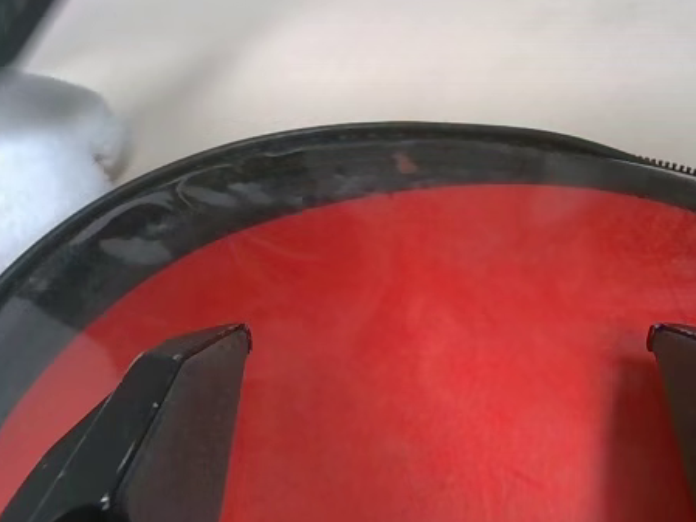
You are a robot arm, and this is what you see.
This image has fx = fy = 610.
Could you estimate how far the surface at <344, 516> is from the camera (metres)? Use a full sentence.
The camera sees the surface at <344, 516> at a depth of 0.095 m.
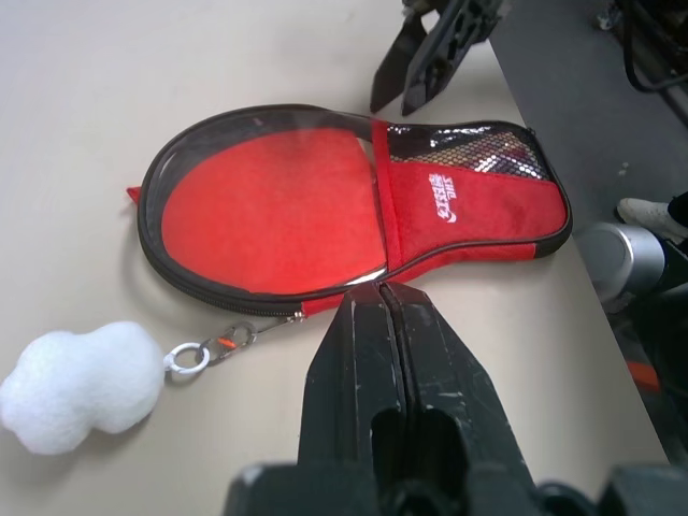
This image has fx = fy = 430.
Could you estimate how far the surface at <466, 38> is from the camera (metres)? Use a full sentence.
The camera sees the surface at <466, 38> at a depth of 0.276 m.
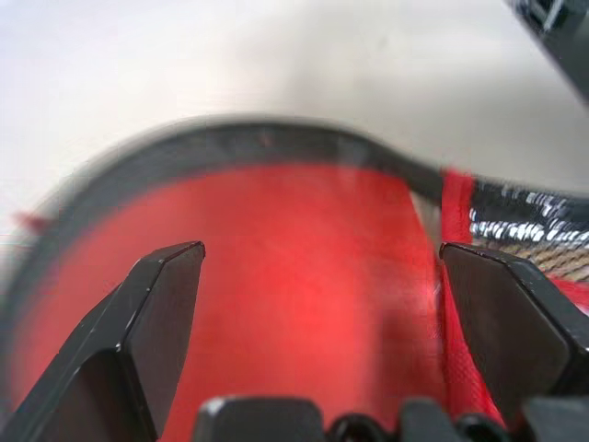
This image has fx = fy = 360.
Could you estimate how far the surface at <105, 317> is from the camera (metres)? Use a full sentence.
The camera sees the surface at <105, 317> at a depth of 0.063 m.
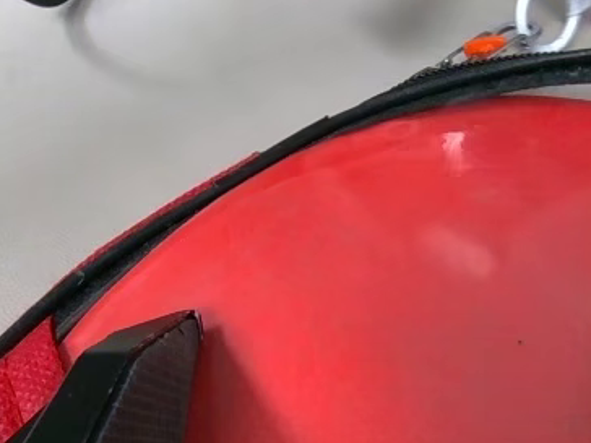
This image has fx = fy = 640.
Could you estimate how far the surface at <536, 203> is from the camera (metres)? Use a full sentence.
The camera sees the surface at <536, 203> at a depth of 0.109 m.
